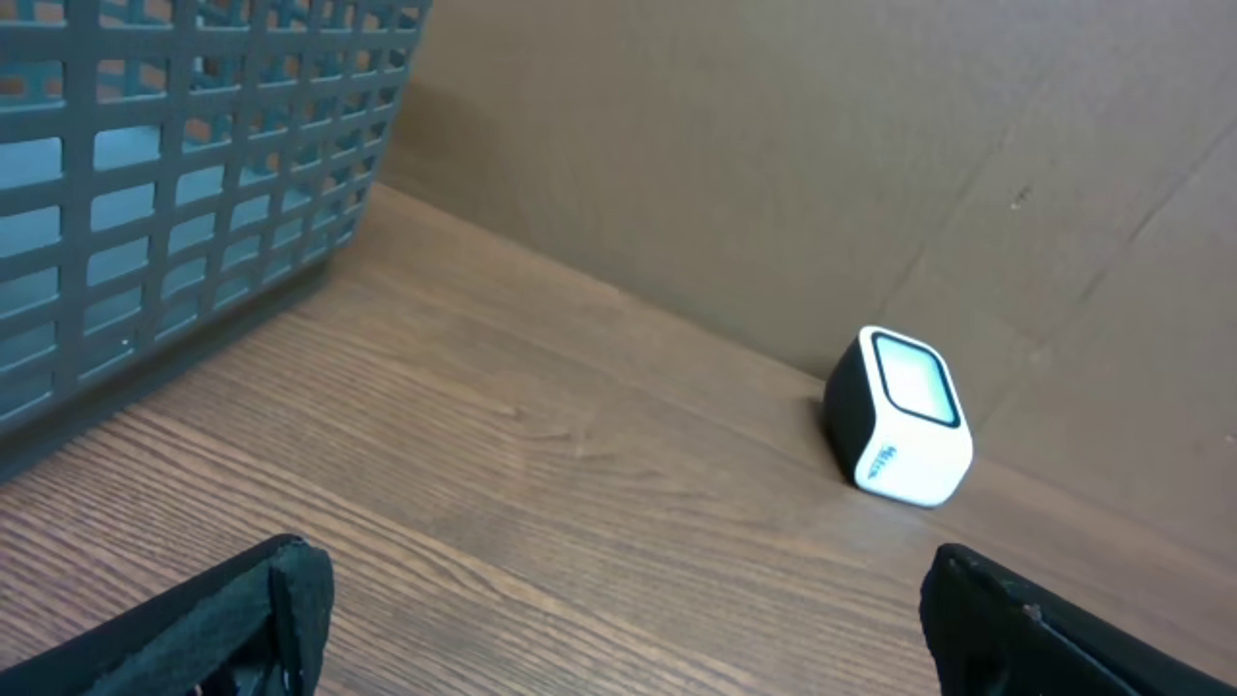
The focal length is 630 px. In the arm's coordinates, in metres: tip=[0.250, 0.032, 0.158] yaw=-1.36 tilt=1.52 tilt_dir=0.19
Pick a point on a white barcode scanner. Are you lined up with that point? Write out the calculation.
White barcode scanner: at (891, 414)
Spot straight below the gripper: below the picture
Error right in the picture ≈ 0.261 m
Error up in the picture ≈ 0.318 m
Picture right, in the arm's axes = (cos(yaw), sin(yaw)) = (cos(-1.36), sin(-1.36)) = (0.209, -0.978)
Picture up, in the arm's axes = (-sin(yaw), cos(yaw)) = (0.978, 0.209)
Move = error right × picture right + error up × picture up = 0.261 × (0.209, -0.978) + 0.318 × (0.978, 0.209) = (0.366, -0.189) m
Goal = tip + move = (0.250, 0.032) + (0.366, -0.189) = (0.616, -0.157) m
Distance to move = √(0.366² + (-0.189)²) = 0.412 m
Lined up (within 0.02 m)? 0.412 ≥ 0.02, so no
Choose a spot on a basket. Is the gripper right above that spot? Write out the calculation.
Basket: at (200, 109)
Spot straight below the gripper: below the picture
Error right in the picture ≈ -0.158 m
Error up in the picture ≈ 0.177 m
Picture right, in the arm's axes = (cos(yaw), sin(yaw)) = (cos(-1.36), sin(-1.36)) = (0.209, -0.978)
Picture up, in the arm's axes = (-sin(yaw), cos(yaw)) = (0.978, 0.209)
Move = error right × picture right + error up × picture up = -0.158 × (0.209, -0.978) + 0.177 × (0.978, 0.209) = (0.140, 0.192) m
Goal = tip + move = (0.250, 0.032) + (0.140, 0.192) = (0.390, 0.224) m
Distance to move = √(0.140² + 0.192²) = 0.238 m
Lined up (within 0.02 m)? 0.238 ≥ 0.02, so no
